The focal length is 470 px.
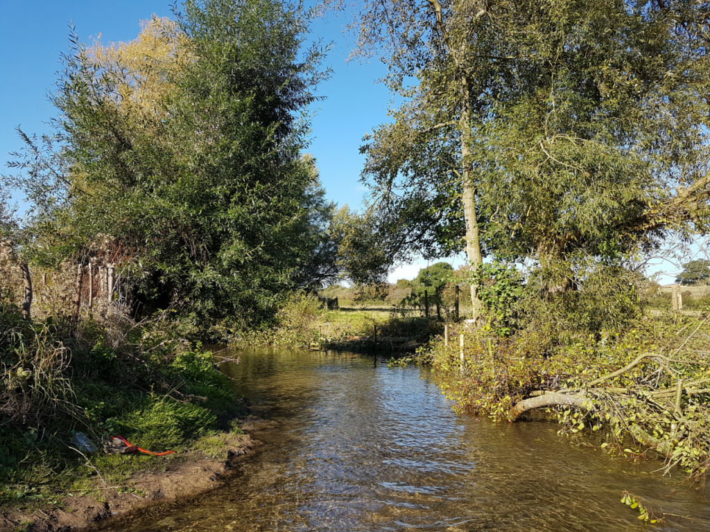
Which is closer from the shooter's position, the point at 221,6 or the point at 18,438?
the point at 18,438

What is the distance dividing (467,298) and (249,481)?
16983mm

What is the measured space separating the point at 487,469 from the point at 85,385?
6006 millimetres

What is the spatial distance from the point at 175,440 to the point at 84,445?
4.51ft

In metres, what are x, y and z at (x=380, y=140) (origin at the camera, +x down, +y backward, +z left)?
(-4.33, -16.03, -0.87)

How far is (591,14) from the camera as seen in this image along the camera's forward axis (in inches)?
485

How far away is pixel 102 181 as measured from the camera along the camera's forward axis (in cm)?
1290

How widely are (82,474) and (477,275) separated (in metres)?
10.8

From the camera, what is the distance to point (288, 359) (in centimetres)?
1939

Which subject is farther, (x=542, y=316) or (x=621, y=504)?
(x=542, y=316)

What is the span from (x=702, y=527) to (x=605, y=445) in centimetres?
209

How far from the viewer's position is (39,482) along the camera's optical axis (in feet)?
16.9

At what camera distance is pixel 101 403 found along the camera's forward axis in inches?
252

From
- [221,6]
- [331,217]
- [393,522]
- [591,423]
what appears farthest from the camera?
[331,217]

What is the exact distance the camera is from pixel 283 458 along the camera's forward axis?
7.38 metres

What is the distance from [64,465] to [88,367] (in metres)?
1.79

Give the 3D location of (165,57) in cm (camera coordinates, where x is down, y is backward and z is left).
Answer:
(-997, -2231, 907)

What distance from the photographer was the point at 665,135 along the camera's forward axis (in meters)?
12.8

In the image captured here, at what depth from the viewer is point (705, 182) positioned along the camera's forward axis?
11.7 meters

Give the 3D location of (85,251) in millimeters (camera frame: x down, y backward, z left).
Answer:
(-343, -11266, 6508)

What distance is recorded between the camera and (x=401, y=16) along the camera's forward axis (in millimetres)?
15859

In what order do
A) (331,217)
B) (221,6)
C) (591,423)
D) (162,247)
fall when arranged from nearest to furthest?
(591,423)
(162,247)
(221,6)
(331,217)

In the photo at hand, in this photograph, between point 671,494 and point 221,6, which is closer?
point 671,494
